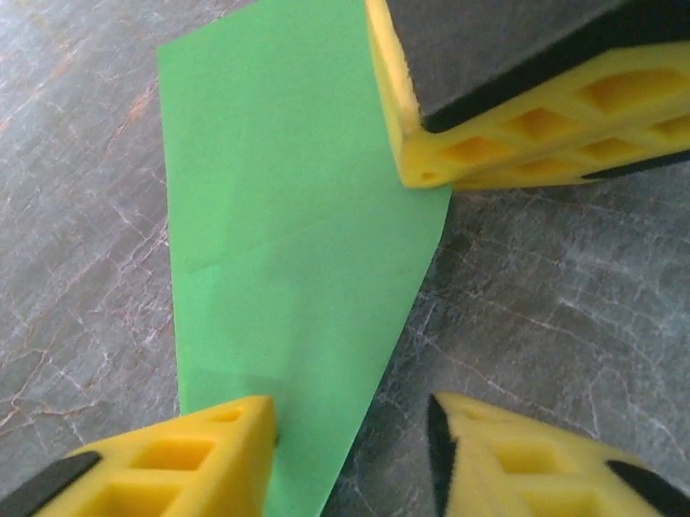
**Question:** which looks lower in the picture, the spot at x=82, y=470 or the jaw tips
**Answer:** the spot at x=82, y=470

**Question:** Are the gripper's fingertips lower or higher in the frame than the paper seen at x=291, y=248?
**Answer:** lower

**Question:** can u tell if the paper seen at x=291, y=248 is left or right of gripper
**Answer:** left

